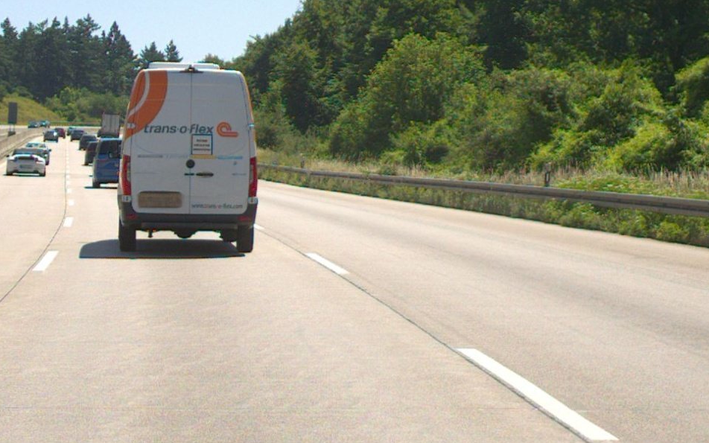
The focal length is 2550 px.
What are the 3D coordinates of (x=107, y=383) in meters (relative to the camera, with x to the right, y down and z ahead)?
(-1.59, 1.04, 16.43)

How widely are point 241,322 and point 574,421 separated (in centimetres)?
816

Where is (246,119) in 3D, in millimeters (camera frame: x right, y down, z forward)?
(-1458, -1375, 34561)

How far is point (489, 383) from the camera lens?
55.2 feet

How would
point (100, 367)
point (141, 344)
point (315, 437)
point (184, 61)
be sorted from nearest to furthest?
point (315, 437), point (100, 367), point (141, 344), point (184, 61)

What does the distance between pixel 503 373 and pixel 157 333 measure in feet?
12.8

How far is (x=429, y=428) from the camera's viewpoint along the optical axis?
14.1 meters

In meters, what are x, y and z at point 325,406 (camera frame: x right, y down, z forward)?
(-0.17, 1.10, 15.19)

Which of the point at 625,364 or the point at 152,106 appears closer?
the point at 625,364

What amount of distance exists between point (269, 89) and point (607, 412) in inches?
782

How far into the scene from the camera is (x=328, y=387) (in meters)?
16.4

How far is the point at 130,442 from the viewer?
43.6ft

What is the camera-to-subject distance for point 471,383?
16.8 meters

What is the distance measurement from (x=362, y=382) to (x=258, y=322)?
5639mm

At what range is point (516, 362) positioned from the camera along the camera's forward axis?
18442 millimetres

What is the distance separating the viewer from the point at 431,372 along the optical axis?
17.4 m

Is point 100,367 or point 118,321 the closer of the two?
point 100,367

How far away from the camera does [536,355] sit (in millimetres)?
19256

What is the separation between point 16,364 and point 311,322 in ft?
16.4

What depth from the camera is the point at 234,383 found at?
1663 centimetres

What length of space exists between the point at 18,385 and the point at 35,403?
110 cm

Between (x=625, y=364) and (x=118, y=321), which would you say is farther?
(x=118, y=321)

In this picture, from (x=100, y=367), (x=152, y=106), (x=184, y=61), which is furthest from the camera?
(x=184, y=61)
